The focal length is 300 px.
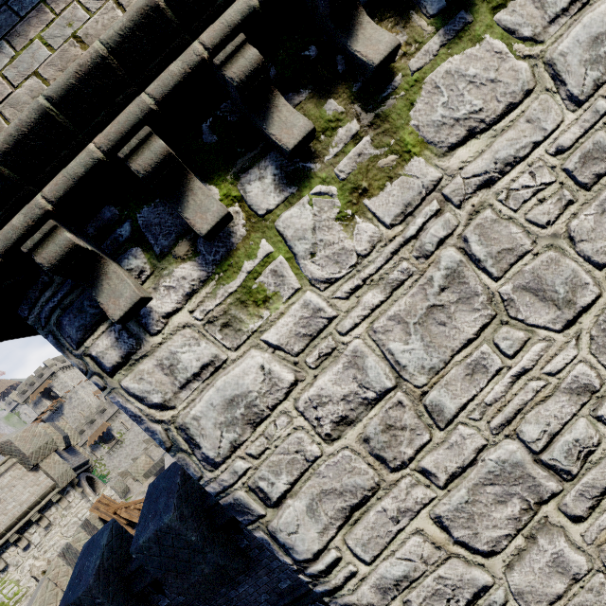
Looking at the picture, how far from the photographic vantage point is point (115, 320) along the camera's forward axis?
2.47m

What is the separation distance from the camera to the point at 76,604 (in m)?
6.33

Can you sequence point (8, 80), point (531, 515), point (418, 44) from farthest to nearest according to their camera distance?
1. point (531, 515)
2. point (418, 44)
3. point (8, 80)

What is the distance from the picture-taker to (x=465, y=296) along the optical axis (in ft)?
9.14

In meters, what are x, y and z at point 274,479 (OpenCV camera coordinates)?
(-0.26, 1.61, 2.76)

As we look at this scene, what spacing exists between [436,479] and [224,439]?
1.99 m

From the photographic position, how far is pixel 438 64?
2707 mm

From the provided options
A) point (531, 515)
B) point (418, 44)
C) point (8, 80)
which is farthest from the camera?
point (531, 515)

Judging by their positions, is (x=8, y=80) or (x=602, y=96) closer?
(x=8, y=80)

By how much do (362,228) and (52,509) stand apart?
21552mm

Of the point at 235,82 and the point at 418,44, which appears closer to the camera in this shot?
the point at 235,82

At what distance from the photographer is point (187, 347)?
2.69 m

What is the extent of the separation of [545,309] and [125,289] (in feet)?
12.3

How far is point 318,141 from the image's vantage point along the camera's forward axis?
8.79ft

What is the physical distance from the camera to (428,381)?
9.18 ft

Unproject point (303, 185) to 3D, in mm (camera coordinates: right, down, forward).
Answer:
(4, -1045, 2686)

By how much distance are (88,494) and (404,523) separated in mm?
20819

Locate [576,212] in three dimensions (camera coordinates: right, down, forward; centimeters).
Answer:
(253, -84, 281)

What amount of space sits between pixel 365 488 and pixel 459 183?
2.92 metres

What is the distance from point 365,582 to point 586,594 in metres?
2.18

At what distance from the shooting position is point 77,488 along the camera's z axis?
16.3m

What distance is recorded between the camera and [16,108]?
211cm

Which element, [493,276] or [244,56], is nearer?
[244,56]
